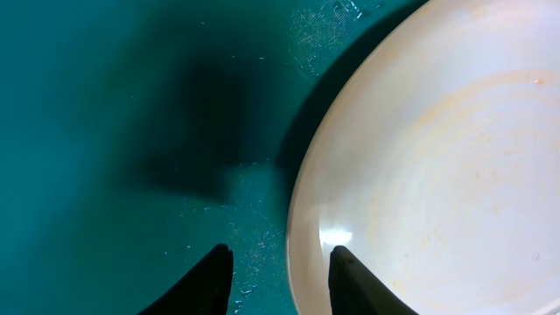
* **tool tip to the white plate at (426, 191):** 2.7 inches.
